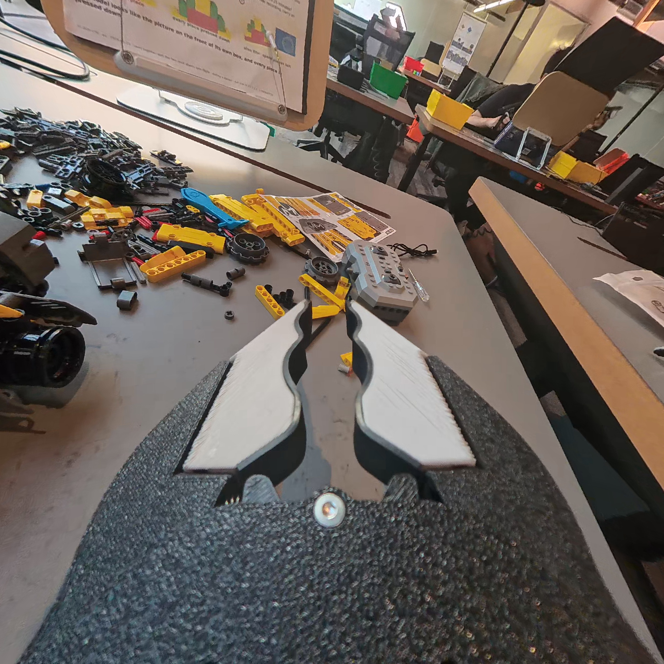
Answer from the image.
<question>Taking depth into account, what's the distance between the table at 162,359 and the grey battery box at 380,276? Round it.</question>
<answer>20 cm</answer>
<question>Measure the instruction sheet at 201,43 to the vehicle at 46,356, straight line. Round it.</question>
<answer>46 cm</answer>
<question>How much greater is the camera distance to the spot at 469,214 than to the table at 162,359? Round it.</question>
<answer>197 cm</answer>
